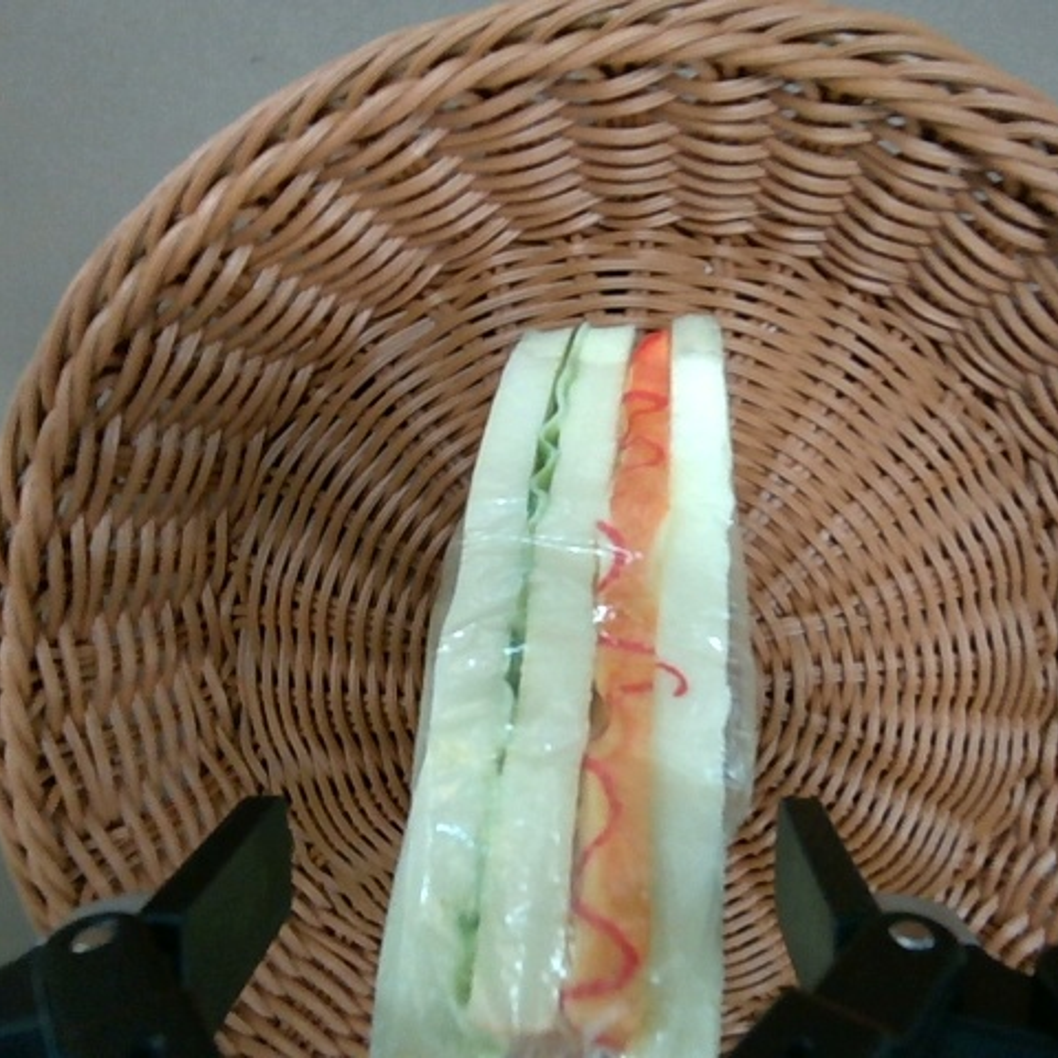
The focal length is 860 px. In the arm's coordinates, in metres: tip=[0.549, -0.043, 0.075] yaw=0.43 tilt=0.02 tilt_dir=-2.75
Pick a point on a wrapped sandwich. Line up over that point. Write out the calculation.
Wrapped sandwich: at (578, 728)
Spot straight below the gripper: (539, 814)
Offset right in the image ≈ 0.009 m
Offset up in the image ≈ 0.027 m
Image right, in the arm's axes = (cos(yaw), sin(yaw)) = (cos(0.43), sin(0.43)) = (0.909, 0.417)
Image up, in the arm's axes = (-sin(yaw), cos(yaw)) = (-0.417, 0.909)
Move = offset right * image right + offset up * image up = 0.009 * (0.909, 0.417) + 0.027 * (-0.417, 0.909) = (-0.003, 0.028) m
Goal = tip + move = (0.549, -0.043) + (-0.003, 0.028) = (0.546, -0.015) m
Length of the move = sqrt((-0.003)^2 + 0.028^2) = 0.028 m
Lined up to begin with (within 0.02 m)? 0.028 >= 0.02, so no
